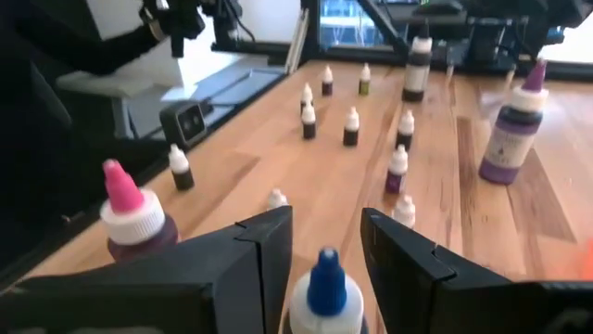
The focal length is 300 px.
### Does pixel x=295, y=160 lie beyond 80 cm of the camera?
no

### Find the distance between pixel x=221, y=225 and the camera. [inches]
10.8 in

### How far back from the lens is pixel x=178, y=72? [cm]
290.6 cm

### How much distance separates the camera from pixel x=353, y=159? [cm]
35.9 cm

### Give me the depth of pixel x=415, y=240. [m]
0.077 m

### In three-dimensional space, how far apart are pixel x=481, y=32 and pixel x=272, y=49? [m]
0.449 m

